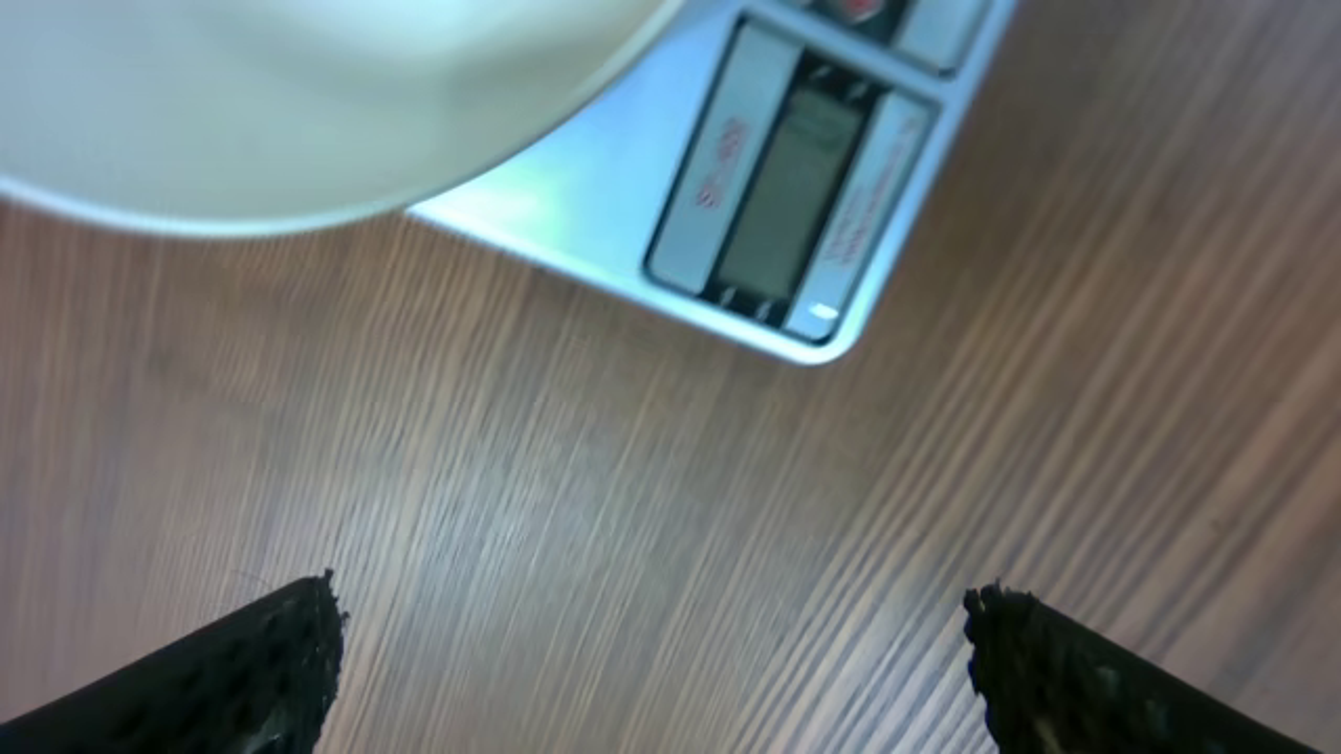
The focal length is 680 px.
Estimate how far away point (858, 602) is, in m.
0.22
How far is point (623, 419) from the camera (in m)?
0.21
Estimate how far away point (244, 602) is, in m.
0.23
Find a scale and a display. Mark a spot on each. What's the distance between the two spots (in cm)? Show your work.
Scale: pixel (719, 195), depth ~ 17.0 cm
Display: pixel (770, 244), depth ~ 17.5 cm
Difference in the image plane ~ 1.7 cm
Depth difference = 17.5 - 17.0 = 0.5 cm
Distance = sqrt(difference in the image plane**2 + depth difference**2) = sqrt(1.7**2 + 0.5**2) = 1.8 cm
